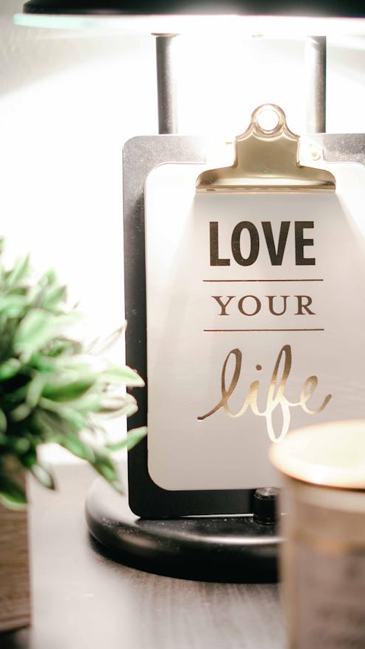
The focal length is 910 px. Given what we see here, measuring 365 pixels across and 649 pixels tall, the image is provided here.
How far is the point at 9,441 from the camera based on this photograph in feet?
1.65

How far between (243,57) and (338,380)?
349mm

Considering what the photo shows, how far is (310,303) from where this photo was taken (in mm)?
682

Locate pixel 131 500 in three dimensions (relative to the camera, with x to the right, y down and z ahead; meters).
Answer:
(-0.04, 0.13, 0.68)

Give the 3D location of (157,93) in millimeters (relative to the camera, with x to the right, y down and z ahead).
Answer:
(-21, -193, 752)

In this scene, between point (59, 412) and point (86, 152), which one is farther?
point (86, 152)

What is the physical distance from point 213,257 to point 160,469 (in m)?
0.16

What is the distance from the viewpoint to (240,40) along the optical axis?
2.80 feet

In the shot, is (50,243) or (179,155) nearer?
(179,155)

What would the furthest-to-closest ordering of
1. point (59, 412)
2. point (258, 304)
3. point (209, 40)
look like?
1. point (209, 40)
2. point (258, 304)
3. point (59, 412)

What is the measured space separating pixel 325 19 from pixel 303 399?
0.28 metres

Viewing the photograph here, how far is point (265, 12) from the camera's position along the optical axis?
0.55 meters

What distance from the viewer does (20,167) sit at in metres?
0.87

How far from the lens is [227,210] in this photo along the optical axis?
26.7 inches

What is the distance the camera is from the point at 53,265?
0.88m

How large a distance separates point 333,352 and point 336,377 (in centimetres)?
2

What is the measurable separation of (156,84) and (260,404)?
0.34 m

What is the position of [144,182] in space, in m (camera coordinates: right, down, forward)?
(-0.03, -0.11, 0.68)

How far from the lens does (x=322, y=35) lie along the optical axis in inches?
29.4

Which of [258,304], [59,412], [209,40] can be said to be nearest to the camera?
[59,412]

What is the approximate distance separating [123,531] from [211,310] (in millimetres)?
173

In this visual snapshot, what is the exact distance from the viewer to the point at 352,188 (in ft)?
2.23

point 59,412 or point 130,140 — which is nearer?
point 59,412
